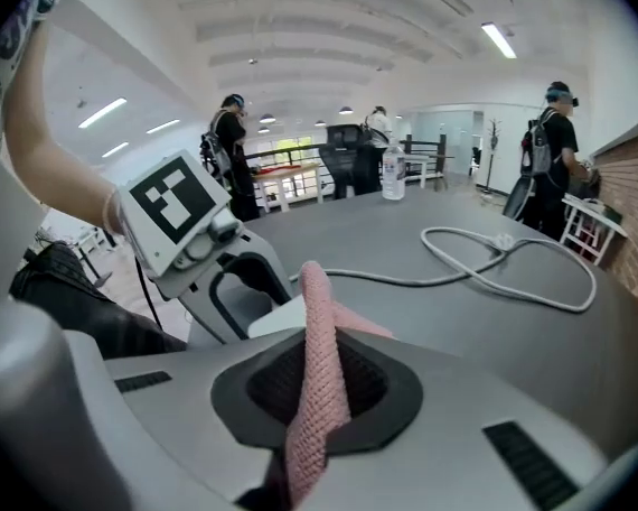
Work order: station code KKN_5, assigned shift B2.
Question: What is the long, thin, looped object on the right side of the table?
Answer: It is a white cable.

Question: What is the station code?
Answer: KKN_5

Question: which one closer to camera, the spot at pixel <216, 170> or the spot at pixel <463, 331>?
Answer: spot at pixel <463, 331>

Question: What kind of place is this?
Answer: It is a large, bright indoor room with white walls and ceiling lights.

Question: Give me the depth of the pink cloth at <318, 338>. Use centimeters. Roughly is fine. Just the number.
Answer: 9

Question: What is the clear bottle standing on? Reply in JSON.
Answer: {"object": "clear bottle", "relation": "on", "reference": "grey table"}

